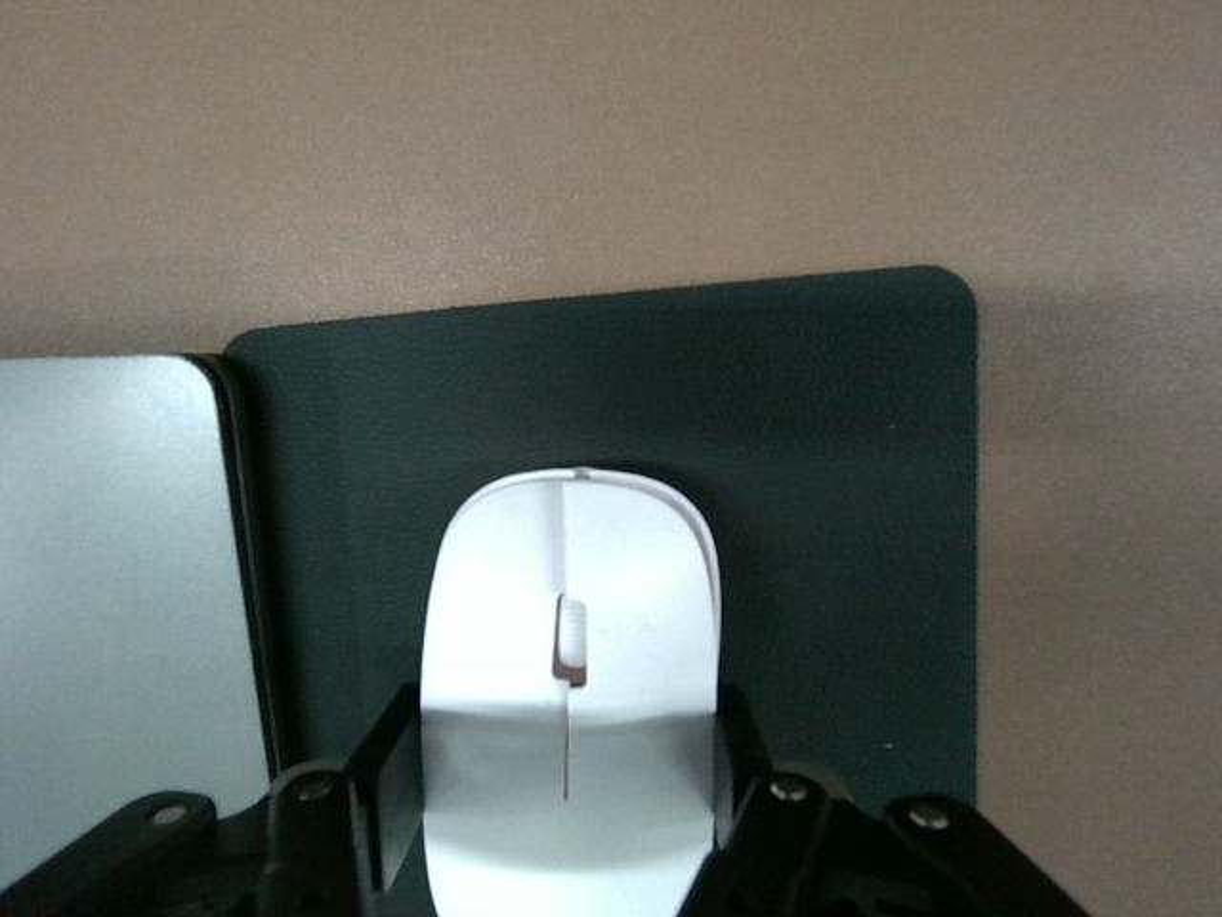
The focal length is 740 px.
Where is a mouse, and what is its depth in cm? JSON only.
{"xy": [569, 654], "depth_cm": 14.3}
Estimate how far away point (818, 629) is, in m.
0.165
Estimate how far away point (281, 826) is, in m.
0.105
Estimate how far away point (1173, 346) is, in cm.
15.2
